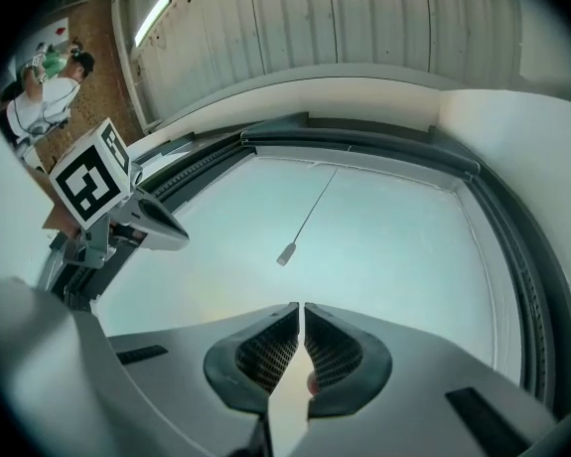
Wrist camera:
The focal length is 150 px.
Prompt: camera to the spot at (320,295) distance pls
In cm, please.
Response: 19.0 centimetres

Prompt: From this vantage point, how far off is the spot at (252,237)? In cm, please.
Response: 28.5 centimetres

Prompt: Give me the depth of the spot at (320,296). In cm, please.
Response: 18.9 centimetres

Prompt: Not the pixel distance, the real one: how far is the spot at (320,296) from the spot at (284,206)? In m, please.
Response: 0.215 metres

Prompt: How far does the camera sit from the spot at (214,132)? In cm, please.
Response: 150.7 centimetres

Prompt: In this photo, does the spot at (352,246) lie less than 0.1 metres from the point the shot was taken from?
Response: nope

